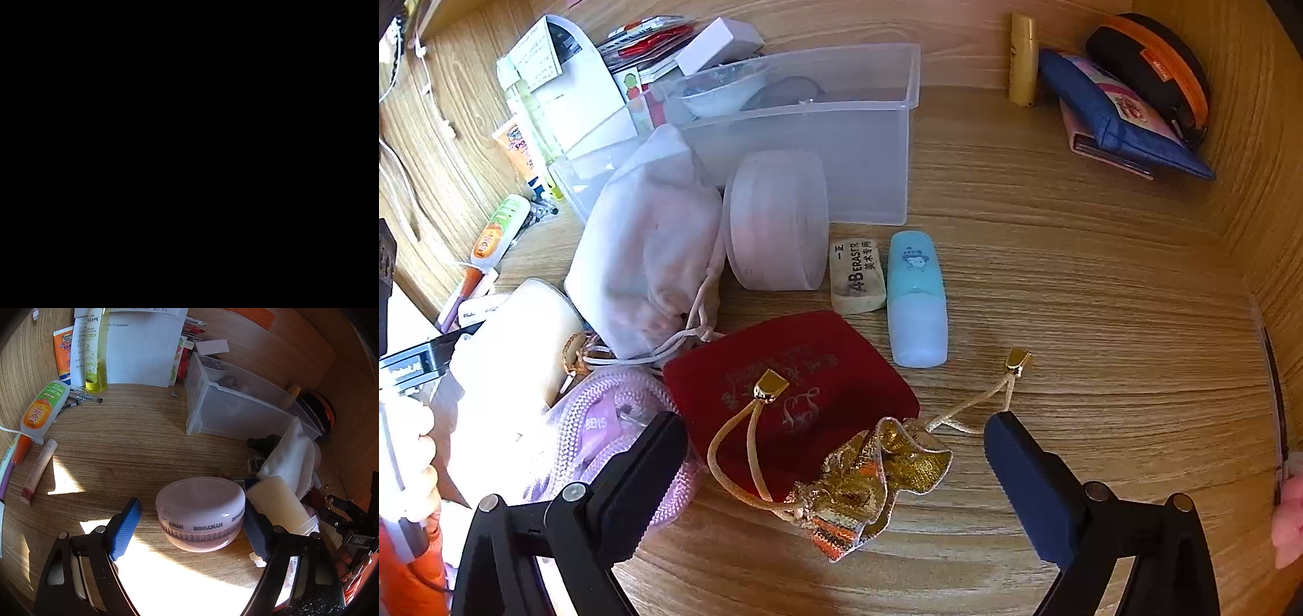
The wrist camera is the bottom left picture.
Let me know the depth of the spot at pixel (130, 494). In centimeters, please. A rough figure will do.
13 centimeters
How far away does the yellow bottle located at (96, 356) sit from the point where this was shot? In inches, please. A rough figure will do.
6 inches
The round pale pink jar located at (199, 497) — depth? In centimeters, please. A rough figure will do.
9 centimeters
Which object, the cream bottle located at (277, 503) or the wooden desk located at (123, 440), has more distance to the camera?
The wooden desk
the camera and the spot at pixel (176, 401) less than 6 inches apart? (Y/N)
N
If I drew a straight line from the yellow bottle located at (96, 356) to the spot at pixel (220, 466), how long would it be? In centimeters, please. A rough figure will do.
25 centimeters
